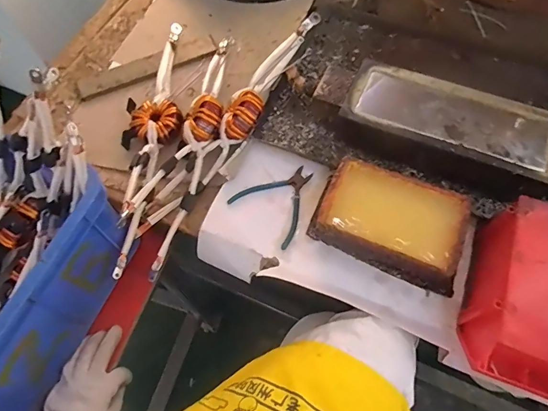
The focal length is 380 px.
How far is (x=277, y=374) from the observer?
496 millimetres

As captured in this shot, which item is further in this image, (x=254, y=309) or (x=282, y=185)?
(x=254, y=309)

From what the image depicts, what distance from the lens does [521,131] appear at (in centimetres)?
59.8

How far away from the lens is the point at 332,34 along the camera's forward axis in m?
0.84

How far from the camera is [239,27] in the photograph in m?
0.89

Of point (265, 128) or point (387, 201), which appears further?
point (265, 128)

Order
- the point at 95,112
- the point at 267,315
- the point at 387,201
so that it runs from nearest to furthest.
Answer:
the point at 387,201 → the point at 95,112 → the point at 267,315

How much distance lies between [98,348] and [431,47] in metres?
0.85

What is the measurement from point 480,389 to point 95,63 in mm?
1364

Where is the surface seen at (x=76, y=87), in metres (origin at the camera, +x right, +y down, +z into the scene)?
(-0.417, -0.250, 0.811)

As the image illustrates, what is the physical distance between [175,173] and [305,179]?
0.23 m

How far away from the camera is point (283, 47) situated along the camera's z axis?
28.58 inches

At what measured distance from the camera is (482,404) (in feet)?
3.69

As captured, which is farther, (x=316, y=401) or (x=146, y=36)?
(x=146, y=36)

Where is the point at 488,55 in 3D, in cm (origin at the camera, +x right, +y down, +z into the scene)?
(45.5, -31.9, 79.5)

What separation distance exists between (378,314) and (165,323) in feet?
2.46

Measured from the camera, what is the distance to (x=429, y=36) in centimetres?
82.0

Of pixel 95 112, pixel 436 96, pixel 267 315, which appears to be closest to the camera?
pixel 436 96

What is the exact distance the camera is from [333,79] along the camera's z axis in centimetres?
67.7

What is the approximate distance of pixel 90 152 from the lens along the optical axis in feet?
2.49

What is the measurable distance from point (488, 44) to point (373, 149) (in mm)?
408

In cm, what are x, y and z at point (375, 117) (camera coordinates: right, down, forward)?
(16.8, -14.7, 62.7)

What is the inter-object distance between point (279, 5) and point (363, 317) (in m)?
0.71
